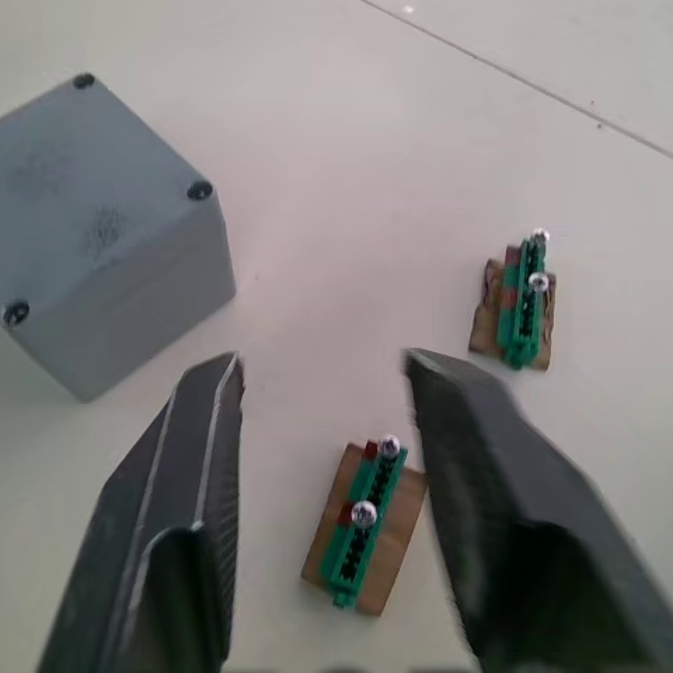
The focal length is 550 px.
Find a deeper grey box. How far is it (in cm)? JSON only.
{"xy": [83, 230], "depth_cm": 16.1}
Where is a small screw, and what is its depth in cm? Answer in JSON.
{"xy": [201, 189], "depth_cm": 16.4}
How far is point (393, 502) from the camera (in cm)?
16.5
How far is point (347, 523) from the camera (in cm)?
16.2
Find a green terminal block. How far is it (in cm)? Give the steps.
Pixel: (345, 564)
Edge pixels: (333, 597), (390, 436)
Span in pixels = sqrt((390 - 333)**2 + (597 - 436)**2) = 171 px
Real span ~ 4.9 cm
Depth = focal length * real span / span in pixels = 550 * 4.9 / 171 = 15.8 cm
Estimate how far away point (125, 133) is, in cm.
17.9
